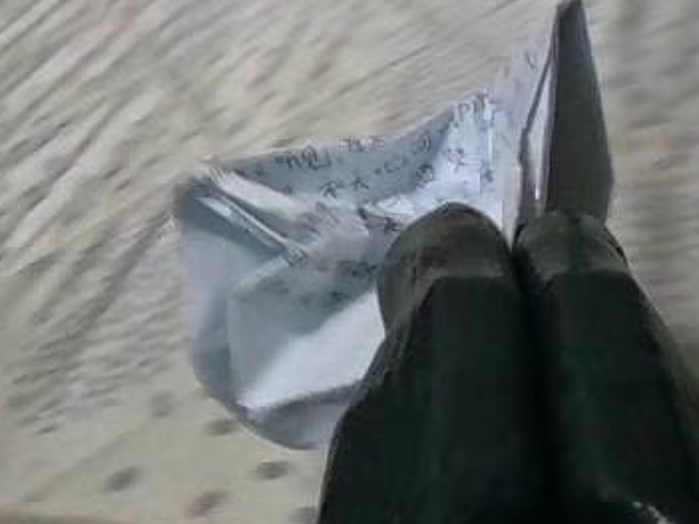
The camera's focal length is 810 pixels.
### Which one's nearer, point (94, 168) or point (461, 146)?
Point (461, 146).

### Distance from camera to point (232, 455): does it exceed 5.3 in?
Yes.

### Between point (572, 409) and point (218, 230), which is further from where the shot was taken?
Point (218, 230).

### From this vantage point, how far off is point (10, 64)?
Roughly 17.5 in.

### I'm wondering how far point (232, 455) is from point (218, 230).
Roughly 2.5 in.

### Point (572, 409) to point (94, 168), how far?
Roughly 11.5 in.

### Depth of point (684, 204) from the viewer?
Roughly 8.0 in.

